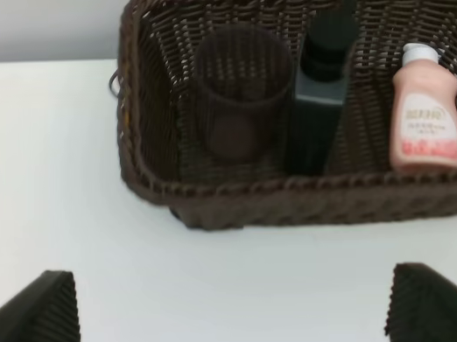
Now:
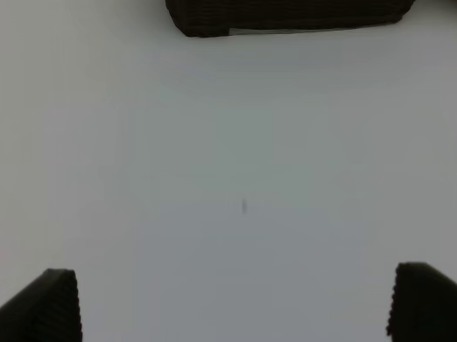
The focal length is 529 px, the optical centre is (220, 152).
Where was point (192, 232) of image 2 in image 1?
out of view
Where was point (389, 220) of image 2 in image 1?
out of view
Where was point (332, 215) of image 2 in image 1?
out of view
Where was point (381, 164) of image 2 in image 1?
out of view
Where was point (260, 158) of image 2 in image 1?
out of view
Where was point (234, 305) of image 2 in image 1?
out of view
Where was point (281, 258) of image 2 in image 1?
out of view
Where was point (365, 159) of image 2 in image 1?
out of view
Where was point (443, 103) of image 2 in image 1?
out of view
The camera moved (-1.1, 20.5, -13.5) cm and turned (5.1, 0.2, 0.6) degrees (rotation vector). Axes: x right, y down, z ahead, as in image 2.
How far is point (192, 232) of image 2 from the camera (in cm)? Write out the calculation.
Match in image 1: out of view, so can't triangulate
Estimated depth ≈ 40.9 cm
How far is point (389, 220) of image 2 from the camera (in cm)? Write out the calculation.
Match in image 1: out of view, so can't triangulate
Estimated depth ≈ 42.1 cm
